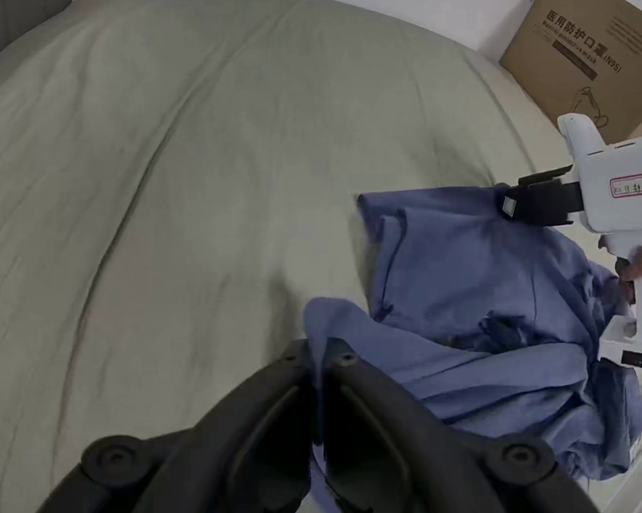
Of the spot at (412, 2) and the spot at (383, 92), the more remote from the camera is the spot at (412, 2).
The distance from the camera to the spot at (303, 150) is 247 mm.
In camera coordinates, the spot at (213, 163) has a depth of 215 mm.
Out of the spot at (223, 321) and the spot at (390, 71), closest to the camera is the spot at (223, 321).
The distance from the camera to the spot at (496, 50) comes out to 758 mm.
